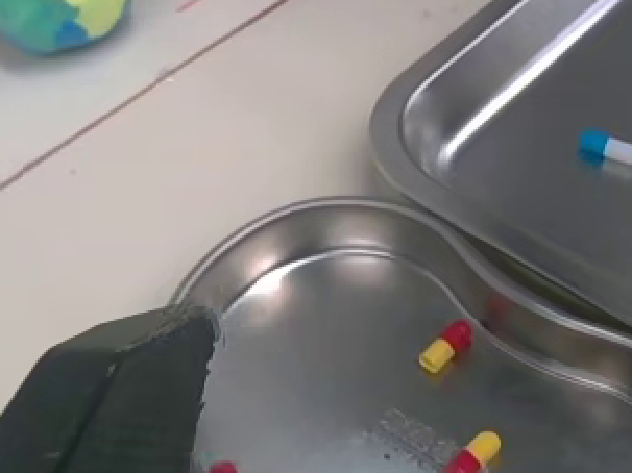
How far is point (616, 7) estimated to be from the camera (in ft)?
1.166

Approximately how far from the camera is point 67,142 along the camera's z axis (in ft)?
1.138

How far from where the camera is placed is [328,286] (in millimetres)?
276

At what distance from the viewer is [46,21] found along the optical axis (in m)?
0.361

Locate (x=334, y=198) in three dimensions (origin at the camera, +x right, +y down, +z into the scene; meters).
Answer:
(0.007, -0.012, 0.280)

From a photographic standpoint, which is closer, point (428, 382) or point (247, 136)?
point (428, 382)

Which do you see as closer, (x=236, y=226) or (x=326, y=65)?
(x=236, y=226)

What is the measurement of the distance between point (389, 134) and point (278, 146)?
0.052 meters

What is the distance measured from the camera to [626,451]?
220mm

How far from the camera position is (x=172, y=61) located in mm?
371

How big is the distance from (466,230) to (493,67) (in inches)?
3.75

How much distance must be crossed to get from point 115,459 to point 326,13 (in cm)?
32.7

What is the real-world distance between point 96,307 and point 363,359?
0.306 ft

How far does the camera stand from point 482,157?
306mm

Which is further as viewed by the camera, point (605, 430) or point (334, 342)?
point (334, 342)

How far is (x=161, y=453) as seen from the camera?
0.084m

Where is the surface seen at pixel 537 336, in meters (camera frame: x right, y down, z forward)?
(0.067, 0.031, 0.243)

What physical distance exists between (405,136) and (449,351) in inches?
3.24

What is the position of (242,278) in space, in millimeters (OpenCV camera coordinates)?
(-23, 14, 275)

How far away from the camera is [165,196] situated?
1.034ft

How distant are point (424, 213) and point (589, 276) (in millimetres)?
59

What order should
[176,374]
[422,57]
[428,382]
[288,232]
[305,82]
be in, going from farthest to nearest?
1. [305,82]
2. [422,57]
3. [288,232]
4. [428,382]
5. [176,374]

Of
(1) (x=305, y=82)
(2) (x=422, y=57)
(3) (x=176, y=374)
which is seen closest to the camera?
(3) (x=176, y=374)
